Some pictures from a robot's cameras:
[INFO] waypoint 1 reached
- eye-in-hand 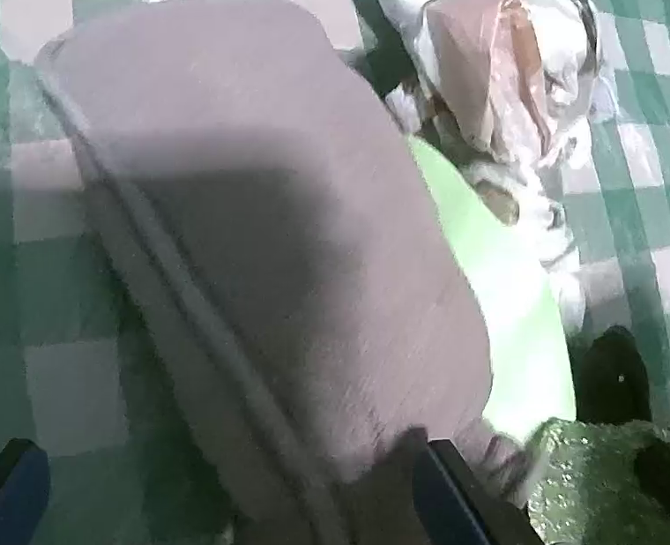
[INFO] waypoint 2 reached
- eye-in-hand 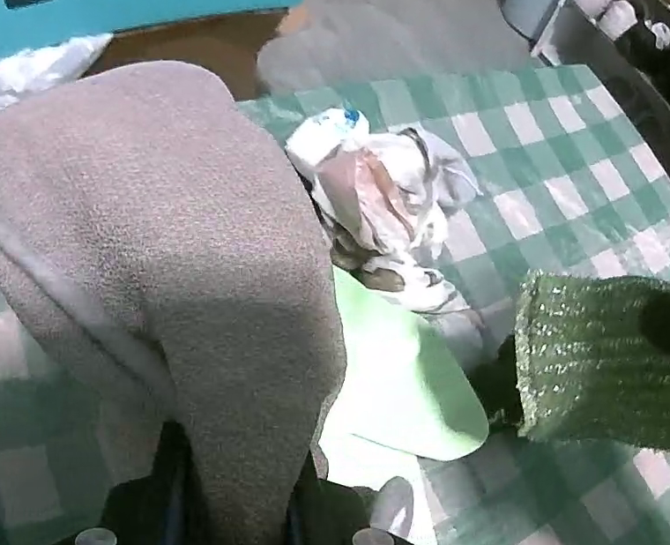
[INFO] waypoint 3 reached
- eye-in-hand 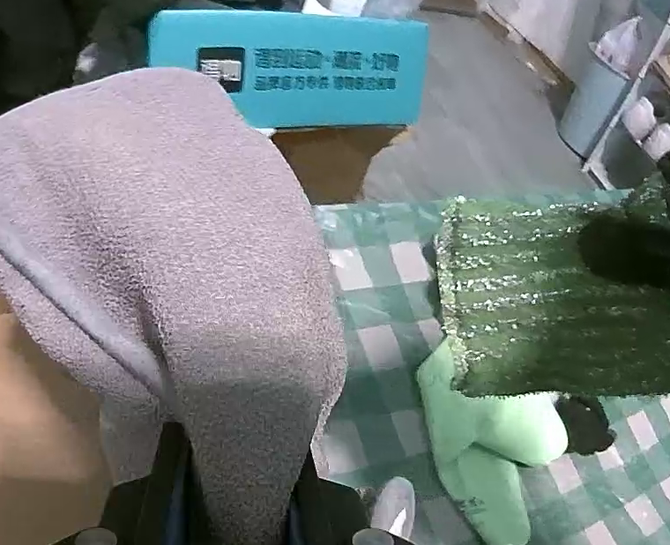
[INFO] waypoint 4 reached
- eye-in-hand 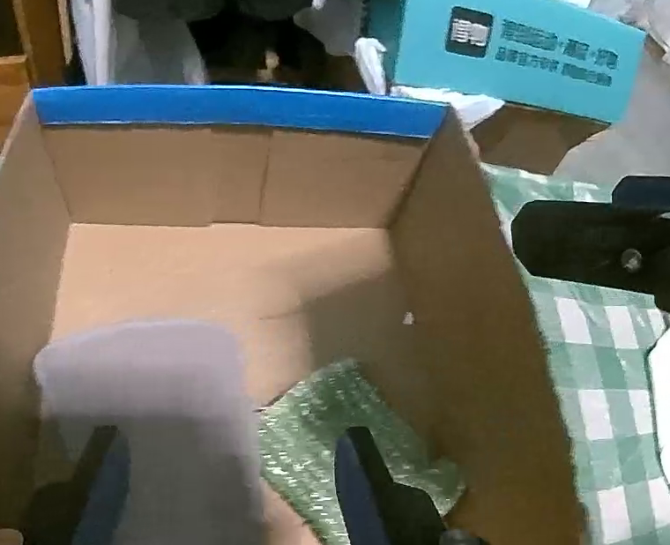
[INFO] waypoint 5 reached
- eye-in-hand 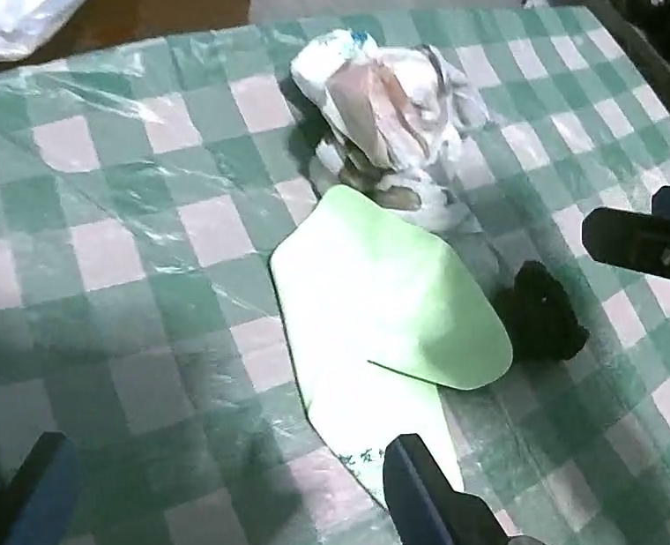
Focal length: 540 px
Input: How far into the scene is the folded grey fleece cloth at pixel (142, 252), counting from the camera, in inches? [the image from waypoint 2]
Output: 4.7 inches
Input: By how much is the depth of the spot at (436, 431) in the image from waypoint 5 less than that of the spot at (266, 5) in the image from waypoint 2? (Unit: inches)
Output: 9.6 inches
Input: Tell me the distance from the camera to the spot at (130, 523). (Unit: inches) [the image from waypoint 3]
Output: 3.0 inches
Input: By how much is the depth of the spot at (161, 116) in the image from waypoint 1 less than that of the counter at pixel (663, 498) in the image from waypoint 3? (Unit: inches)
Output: 9.2 inches
